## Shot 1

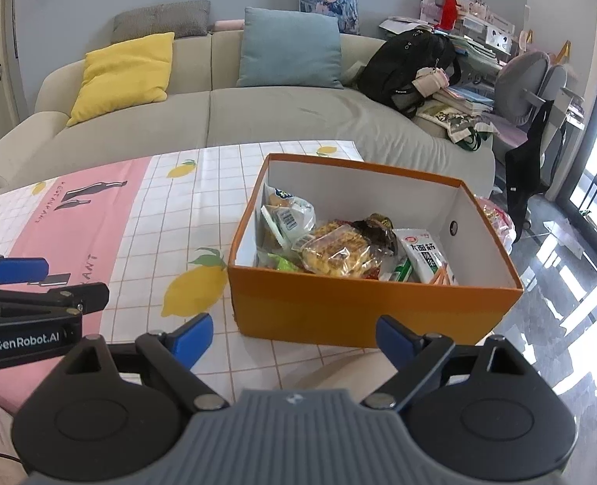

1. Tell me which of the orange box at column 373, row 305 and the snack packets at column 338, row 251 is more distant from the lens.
The snack packets.
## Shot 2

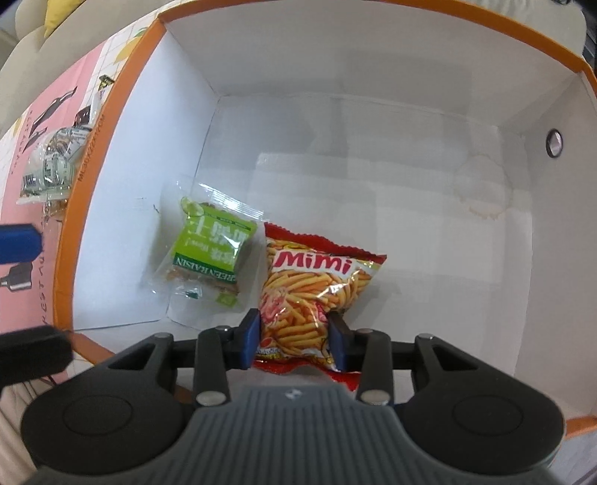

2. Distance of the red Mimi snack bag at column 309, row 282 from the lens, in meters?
0.138 meters.
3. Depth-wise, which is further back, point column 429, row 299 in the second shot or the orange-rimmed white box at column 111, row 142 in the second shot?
Point column 429, row 299 in the second shot.
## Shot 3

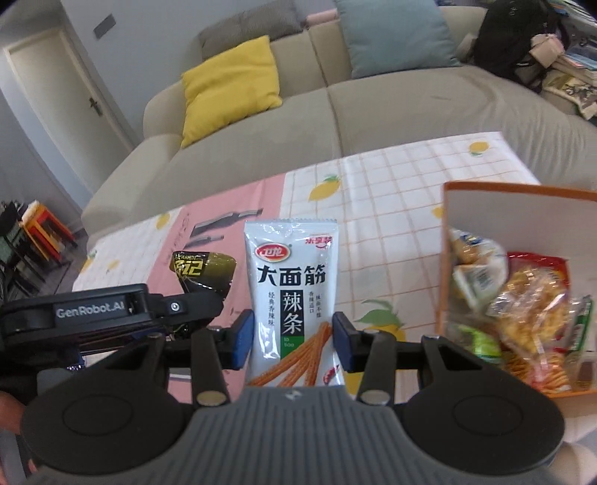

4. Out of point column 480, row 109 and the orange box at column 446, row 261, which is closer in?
The orange box at column 446, row 261.
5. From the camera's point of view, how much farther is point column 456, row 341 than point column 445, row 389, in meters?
0.156 meters.
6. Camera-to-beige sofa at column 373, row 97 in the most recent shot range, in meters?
0.731 meters.
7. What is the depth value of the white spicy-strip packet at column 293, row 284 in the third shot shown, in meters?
0.144 meters.
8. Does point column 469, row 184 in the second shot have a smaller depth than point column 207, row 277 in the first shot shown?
Yes.
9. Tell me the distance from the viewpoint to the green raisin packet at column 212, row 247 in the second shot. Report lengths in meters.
0.162 meters.
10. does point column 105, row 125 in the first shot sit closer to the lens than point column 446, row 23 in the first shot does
Yes.
